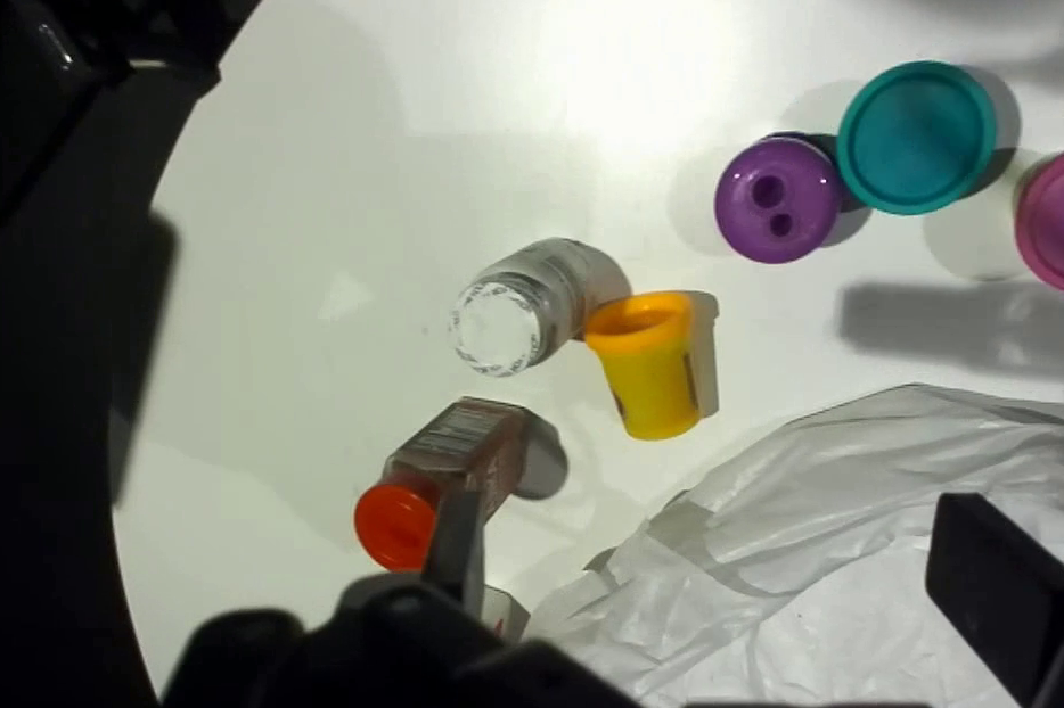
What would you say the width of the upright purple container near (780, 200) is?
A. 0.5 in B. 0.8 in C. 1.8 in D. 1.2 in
C.
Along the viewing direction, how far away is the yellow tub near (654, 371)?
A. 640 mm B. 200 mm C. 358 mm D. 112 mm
C.
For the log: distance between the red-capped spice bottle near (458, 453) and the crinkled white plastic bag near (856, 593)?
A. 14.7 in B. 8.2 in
B.
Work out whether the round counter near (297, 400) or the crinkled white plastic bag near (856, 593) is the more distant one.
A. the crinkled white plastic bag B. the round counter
B.
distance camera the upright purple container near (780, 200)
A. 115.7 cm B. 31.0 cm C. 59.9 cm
B.
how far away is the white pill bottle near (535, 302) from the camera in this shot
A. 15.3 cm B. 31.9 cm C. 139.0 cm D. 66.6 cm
B.
